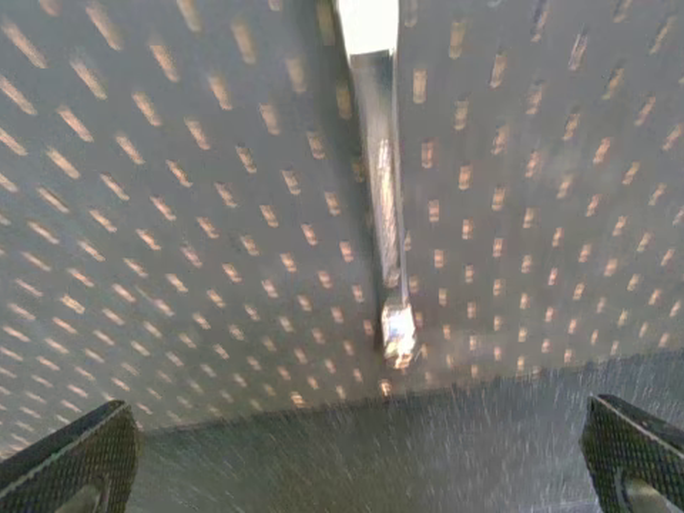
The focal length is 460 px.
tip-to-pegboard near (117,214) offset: Left: 100 millimetres, up: 8 millimetres, forward: 96 millimetres.
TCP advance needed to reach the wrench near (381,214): 107 millimetres.
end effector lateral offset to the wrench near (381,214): Right: 6 millimetres.
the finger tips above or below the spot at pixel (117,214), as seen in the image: Below.
